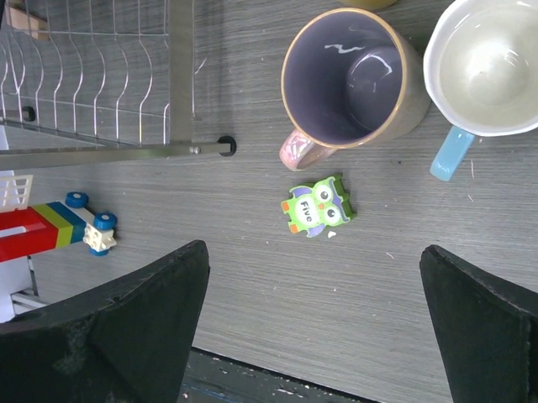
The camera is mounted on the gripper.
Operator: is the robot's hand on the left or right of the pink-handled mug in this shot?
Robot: left
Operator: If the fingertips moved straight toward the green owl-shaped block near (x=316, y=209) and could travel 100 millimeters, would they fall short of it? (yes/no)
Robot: yes
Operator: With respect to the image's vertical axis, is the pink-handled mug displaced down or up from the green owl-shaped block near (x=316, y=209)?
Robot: up
